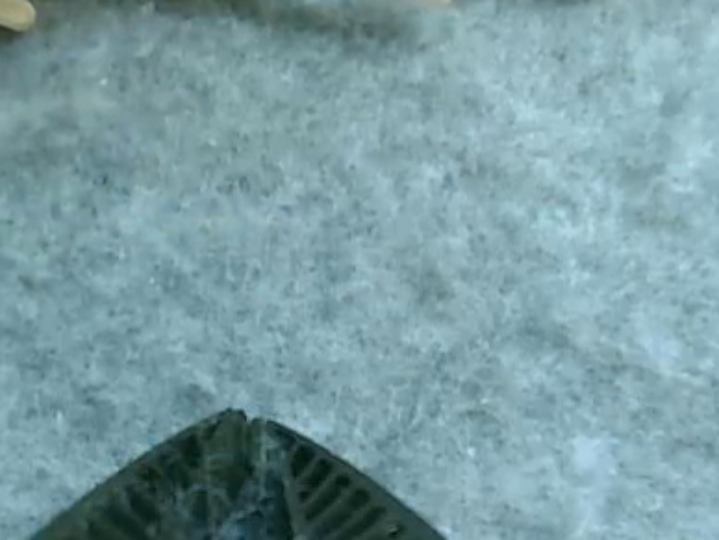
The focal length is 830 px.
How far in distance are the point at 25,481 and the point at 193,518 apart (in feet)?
0.157

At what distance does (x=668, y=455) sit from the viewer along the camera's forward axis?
139 millimetres

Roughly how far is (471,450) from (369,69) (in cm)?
6.7

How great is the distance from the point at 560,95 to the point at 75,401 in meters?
0.098

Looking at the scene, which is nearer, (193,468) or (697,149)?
(193,468)

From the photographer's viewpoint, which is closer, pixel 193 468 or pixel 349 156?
pixel 193 468

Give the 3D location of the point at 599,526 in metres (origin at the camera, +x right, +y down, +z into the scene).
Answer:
(0.038, 0.041, 0.137)

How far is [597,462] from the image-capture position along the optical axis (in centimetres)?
13.8

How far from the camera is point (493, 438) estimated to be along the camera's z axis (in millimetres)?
138

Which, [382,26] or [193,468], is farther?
[382,26]

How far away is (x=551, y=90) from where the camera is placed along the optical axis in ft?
0.487

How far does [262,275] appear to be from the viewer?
14.1 cm

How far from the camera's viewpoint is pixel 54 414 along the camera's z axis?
0.444 feet

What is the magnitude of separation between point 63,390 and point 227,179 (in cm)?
4.5

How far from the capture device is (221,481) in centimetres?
10.7

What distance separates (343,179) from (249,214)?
1.7 centimetres

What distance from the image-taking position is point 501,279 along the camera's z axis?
14.2 cm

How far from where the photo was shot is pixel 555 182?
146 millimetres

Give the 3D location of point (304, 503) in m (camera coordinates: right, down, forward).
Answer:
(-0.007, 0.029, 0.104)

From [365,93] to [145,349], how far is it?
58 millimetres

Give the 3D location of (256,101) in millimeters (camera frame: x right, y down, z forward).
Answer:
(-18, -30, 146)
